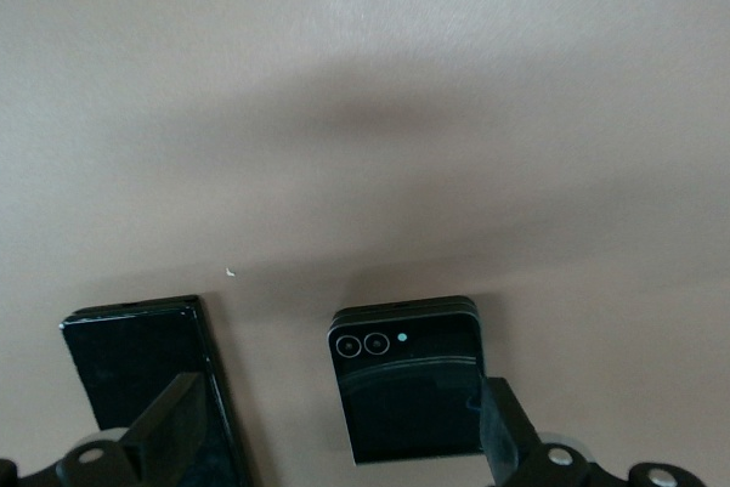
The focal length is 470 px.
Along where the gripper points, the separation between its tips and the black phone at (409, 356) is 2 in.
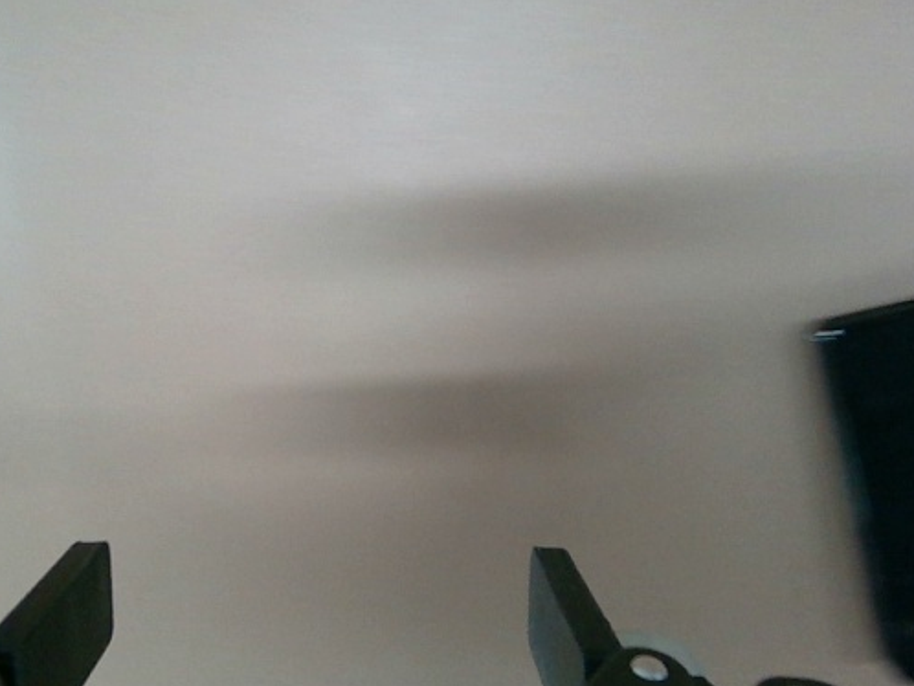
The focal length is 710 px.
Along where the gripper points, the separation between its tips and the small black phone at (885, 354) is 5 in.
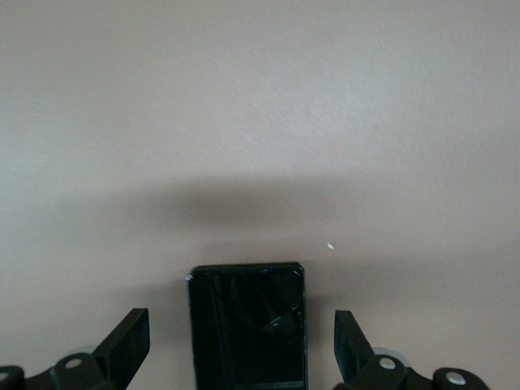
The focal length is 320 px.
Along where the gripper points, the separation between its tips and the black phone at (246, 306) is 1 in.
